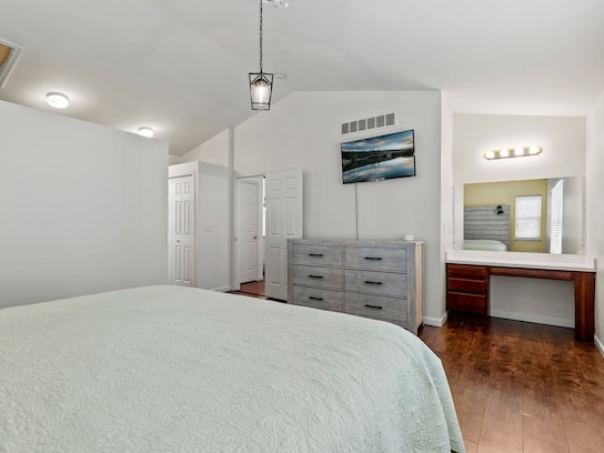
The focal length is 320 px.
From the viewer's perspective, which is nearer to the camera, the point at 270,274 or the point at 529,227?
the point at 529,227

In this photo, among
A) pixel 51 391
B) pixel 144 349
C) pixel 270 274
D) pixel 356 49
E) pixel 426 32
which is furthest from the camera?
pixel 270 274

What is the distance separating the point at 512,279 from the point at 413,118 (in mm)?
2309

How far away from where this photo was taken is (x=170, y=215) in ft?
17.7

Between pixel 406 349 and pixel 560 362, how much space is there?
2.50 m

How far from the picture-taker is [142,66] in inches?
140

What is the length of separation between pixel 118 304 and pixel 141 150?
7.65 feet

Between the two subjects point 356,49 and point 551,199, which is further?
point 551,199

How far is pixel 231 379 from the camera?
87cm

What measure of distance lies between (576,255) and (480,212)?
1.05 metres

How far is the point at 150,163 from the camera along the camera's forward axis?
351cm

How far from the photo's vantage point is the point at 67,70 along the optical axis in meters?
3.28

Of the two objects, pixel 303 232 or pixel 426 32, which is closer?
pixel 426 32

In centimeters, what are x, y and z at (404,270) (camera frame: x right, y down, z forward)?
(109, 47, 346)

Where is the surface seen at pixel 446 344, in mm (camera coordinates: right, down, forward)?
(1415, 1161, 3207)

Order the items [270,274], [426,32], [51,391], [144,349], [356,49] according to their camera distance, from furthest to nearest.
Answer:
[270,274]
[356,49]
[426,32]
[144,349]
[51,391]

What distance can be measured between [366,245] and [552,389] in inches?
75.2

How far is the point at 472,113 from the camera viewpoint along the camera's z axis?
4.28 metres

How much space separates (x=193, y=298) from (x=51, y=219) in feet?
6.12

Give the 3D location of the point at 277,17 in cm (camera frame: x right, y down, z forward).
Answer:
(-23, -183, 275)

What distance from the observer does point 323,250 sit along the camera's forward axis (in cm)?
395

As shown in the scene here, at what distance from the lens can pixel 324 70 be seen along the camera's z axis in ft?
12.3

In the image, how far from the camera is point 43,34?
283 cm
